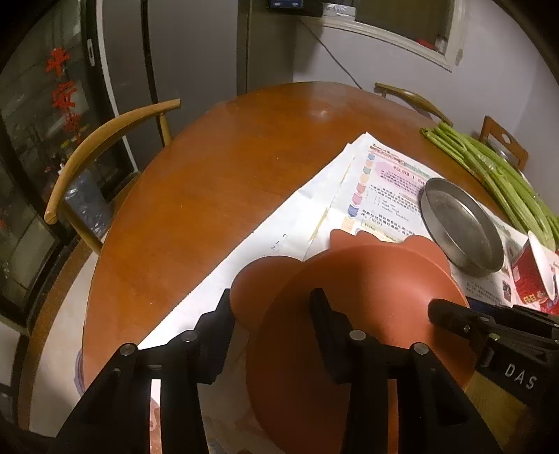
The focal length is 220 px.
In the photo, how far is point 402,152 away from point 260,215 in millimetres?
259

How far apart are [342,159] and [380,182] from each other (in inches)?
2.06

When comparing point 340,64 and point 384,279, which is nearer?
point 384,279

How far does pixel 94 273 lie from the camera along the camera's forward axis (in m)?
0.129

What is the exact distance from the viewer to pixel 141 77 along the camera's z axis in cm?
66.4

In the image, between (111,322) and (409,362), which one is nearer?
(409,362)

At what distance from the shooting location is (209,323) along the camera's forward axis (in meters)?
0.088

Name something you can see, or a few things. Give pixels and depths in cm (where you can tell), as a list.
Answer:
- round wooden counter (209, 192): 18.6 cm
- orange bowl (349, 314)
- wooden chair (105, 146): 38.7 cm

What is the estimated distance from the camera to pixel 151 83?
2.267 feet

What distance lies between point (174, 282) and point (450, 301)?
195mm

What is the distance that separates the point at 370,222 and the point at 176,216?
0.166 m

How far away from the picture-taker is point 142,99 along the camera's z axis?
781mm

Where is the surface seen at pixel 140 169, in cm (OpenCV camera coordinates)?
(-100.2, -50.5, 131.0)

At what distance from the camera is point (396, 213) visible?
18.9 cm

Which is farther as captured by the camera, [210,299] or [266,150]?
[266,150]

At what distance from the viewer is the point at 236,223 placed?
0.167 m

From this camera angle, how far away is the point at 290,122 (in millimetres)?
285

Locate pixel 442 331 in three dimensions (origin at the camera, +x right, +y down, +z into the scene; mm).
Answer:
(119, 67, 109)
